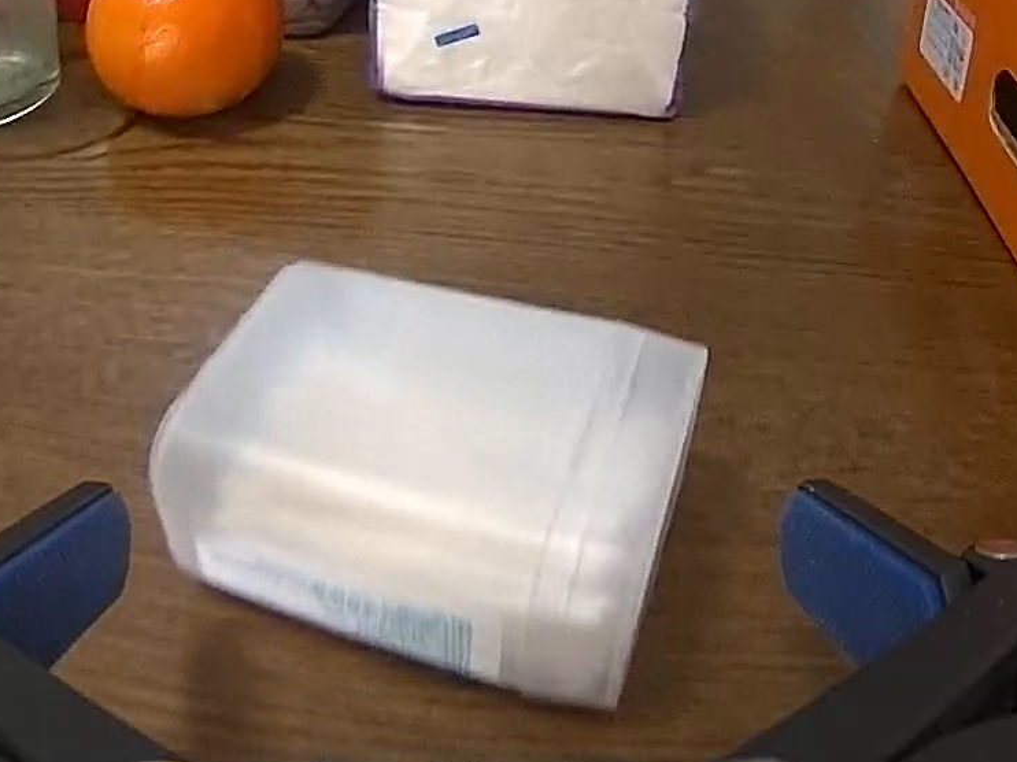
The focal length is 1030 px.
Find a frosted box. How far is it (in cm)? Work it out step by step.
Pixel: (428, 468)
Endpoints: (179, 396), (665, 535)
Apparent size = sqrt((665 - 179)^2 + (535 - 396)^2) = 505 px
True size ≈ 8.3 cm
Distance from the camera = focal length * true size / apparent size = 1030 * 8.3 / 505 = 16.9 cm
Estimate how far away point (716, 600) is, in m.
0.18
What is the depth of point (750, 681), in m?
0.17
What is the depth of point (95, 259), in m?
0.27
